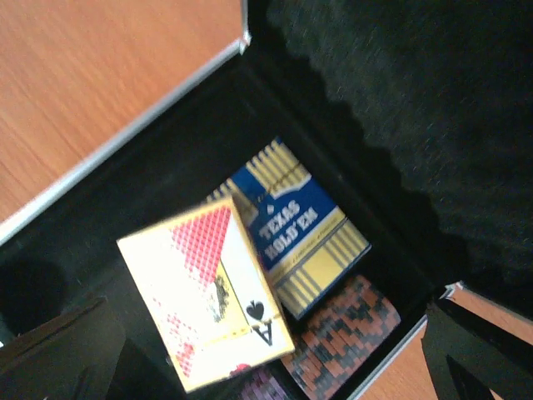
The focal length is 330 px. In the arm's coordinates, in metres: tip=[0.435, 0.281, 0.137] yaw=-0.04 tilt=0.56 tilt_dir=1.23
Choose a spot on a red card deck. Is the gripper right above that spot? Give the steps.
Red card deck: pixel (203, 293)
Spot straight below the gripper: (245, 277)
Gap right in the image ≈ -0.021 m
Gap up in the image ≈ -0.009 m
Image right, in the arm's axes = (cos(yaw), sin(yaw)) = (cos(-0.04), sin(-0.04)) = (0.999, -0.040)
Image up, in the arm's axes = (-sin(yaw), cos(yaw)) = (0.040, 0.999)
Move = gap right * image right + gap up * image up = -0.021 * (0.999, -0.040) + (-0.009) * (0.040, 0.999) = (-0.021, -0.008) m
Target = tip + move = (0.435, 0.281) + (-0.021, -0.008) = (0.414, 0.273) m
Length of the move = sqrt((-0.021)^2 + (-0.008)^2) = 0.022 m
Lined up (within 0.02 m)? 0.022 >= 0.02, so no
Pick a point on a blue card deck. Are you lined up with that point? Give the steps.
Blue card deck: pixel (289, 227)
Spot straight below the gripper: (245, 277)
Gap right in the image ≈ 0.029 m
Gap up in the image ≈ 0.026 m
Image right, in the arm's axes = (cos(yaw), sin(yaw)) = (cos(-0.04), sin(-0.04)) = (0.999, -0.040)
Image up, in the arm's axes = (-sin(yaw), cos(yaw)) = (0.040, 0.999)
Move = gap right * image right + gap up * image up = 0.029 * (0.999, -0.040) + 0.026 * (0.040, 0.999) = (0.030, 0.025) m
Target = tip + move = (0.435, 0.281) + (0.030, 0.025) = (0.465, 0.306) m
Length of the move = sqrt(0.030^2 + 0.025^2) = 0.039 m
Lined up (within 0.02 m)? 0.039 >= 0.02, so no
